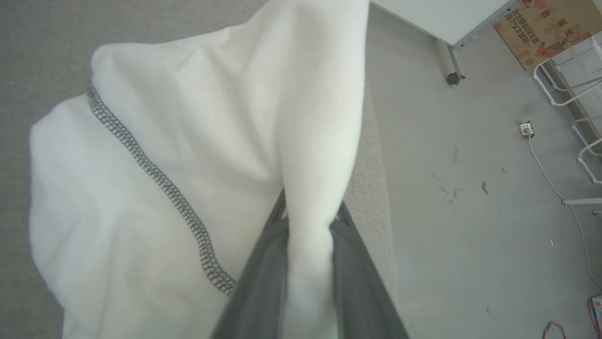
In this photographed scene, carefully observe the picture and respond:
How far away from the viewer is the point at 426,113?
0.97 meters

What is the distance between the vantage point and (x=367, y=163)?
0.25m

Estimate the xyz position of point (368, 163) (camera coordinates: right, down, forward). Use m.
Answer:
(0.074, -0.006, 0.255)

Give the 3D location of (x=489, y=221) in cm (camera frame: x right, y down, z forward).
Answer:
(76.1, 21.2, 91.3)

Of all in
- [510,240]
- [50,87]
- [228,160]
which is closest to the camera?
[228,160]

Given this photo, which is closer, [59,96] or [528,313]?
[59,96]

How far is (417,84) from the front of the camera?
3.315 feet

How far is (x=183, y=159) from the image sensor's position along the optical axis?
0.407 feet

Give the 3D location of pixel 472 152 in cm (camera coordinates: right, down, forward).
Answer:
(76.7, -7.4, 101.8)

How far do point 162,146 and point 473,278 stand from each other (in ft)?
3.32

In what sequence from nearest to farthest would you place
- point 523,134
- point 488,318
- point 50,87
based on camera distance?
point 50,87
point 488,318
point 523,134

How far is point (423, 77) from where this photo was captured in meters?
1.05

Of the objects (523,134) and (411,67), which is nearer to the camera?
(411,67)

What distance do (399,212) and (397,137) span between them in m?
0.28

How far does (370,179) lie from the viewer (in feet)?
0.81

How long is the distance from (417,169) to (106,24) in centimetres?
88.4

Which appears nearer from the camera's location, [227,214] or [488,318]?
[227,214]

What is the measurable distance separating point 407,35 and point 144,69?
1313 millimetres

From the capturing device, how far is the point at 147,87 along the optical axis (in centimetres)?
12.2

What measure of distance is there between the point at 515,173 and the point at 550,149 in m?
0.61

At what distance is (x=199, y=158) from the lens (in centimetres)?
12.1

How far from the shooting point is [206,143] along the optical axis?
0.381 feet

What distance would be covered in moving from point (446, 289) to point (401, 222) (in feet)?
0.83
